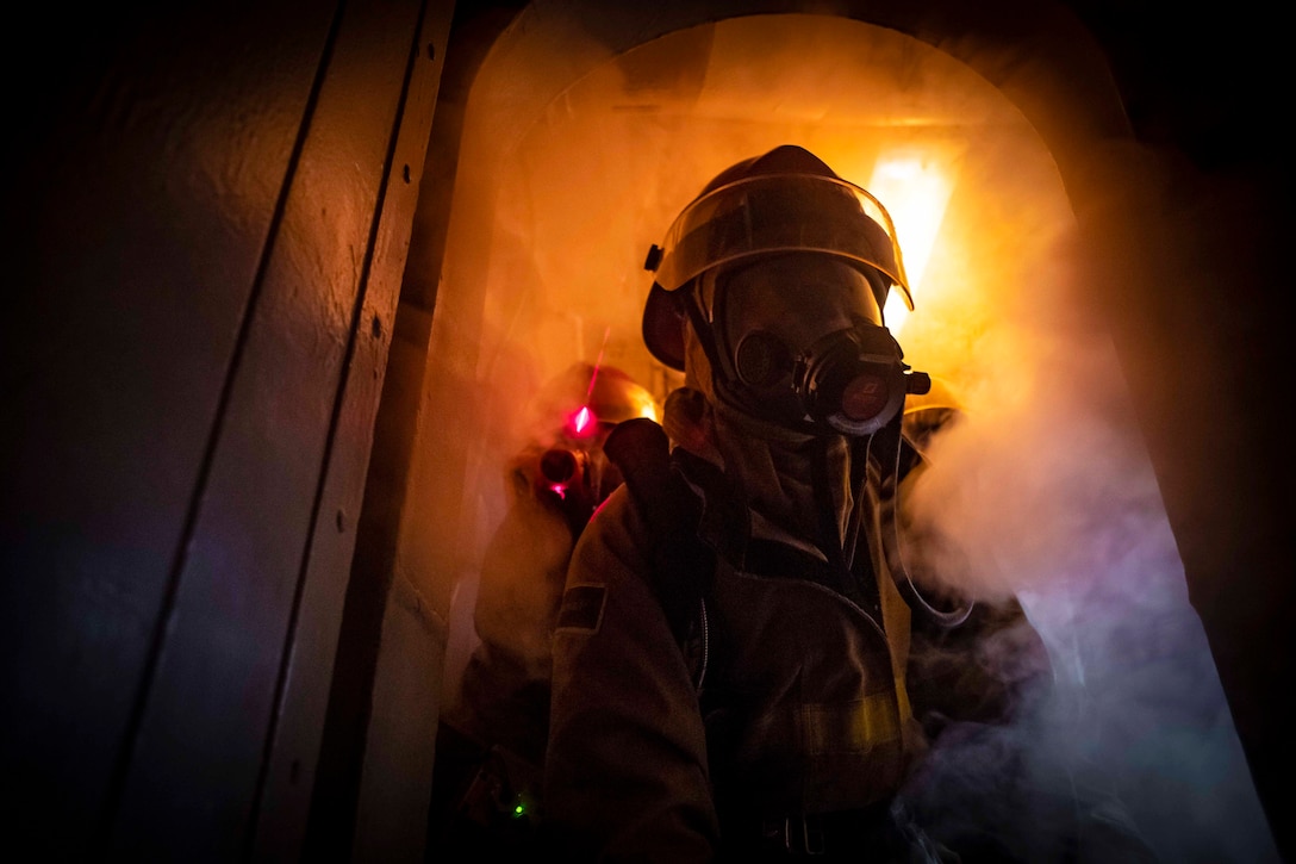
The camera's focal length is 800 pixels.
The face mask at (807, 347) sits 35 inches from the camera.
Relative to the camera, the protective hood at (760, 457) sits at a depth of 36 inches.
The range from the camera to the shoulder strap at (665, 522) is 34 inches.
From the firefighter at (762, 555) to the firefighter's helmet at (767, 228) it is 16 inches.
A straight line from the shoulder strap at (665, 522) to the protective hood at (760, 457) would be 6 inches long.
